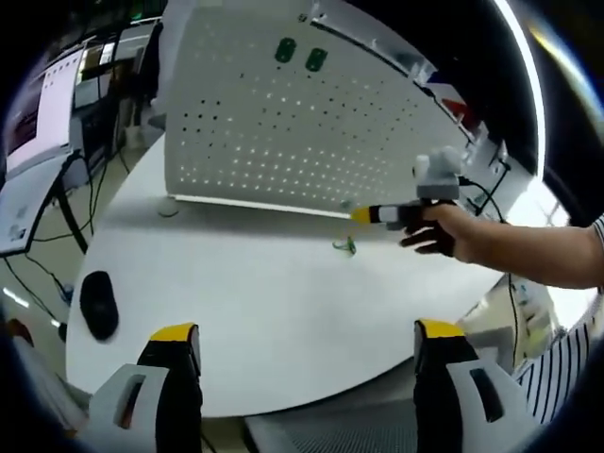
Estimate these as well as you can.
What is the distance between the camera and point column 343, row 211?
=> 20 in
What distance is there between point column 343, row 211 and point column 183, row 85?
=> 18 in
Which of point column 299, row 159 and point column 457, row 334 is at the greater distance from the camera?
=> Point column 299, row 159
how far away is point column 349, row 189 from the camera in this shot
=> 18 in
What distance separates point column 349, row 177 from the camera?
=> 17 in
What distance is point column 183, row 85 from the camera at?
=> 8 in
